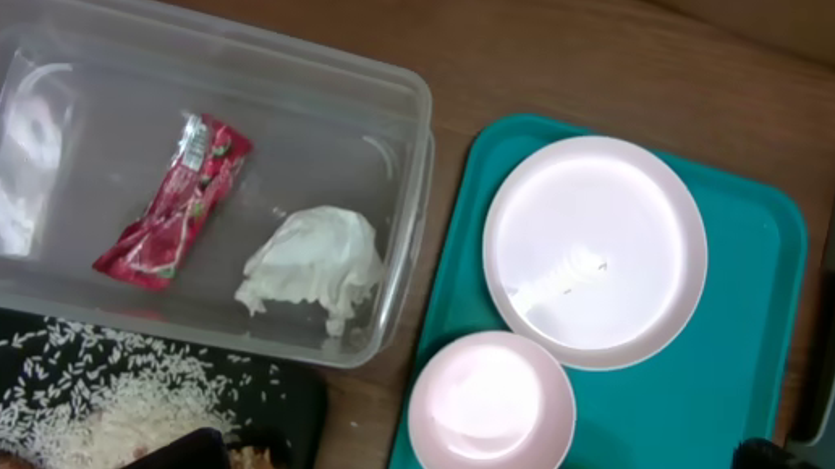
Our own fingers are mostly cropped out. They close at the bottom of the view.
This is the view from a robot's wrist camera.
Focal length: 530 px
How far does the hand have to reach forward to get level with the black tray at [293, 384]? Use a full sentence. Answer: The remaining forward travel before the fingers are even with the black tray is 25cm.
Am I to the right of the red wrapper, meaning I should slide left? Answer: Yep.
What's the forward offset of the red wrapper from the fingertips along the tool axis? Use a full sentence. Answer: Looking down the gripper's axis, the fingertips are behind the red wrapper by 29cm.
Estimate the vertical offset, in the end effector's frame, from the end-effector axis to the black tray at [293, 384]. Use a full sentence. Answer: The up/down move of the end effector in its own frame that lines it up with the black tray at [293, 384] is 18cm down.
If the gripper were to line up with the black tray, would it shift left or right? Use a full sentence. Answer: To center on the black tray, the arm must translate left.
